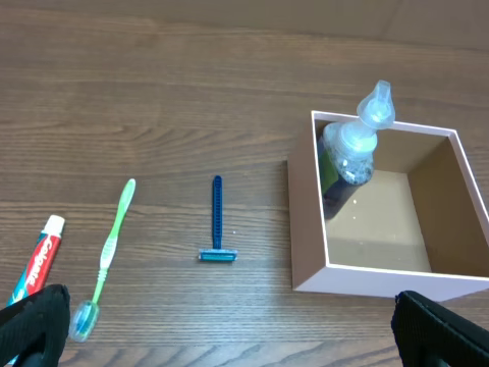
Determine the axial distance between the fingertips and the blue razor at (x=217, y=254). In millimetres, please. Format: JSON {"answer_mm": 234}
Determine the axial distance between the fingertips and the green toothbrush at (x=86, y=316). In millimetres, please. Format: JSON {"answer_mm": 165}
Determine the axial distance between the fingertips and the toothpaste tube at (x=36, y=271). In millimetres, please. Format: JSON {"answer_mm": 192}
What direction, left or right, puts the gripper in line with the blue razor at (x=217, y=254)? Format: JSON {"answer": "left"}
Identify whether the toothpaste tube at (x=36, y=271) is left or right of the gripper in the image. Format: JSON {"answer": "left"}
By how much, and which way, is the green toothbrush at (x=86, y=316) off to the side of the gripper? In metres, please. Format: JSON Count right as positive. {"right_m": -0.147}
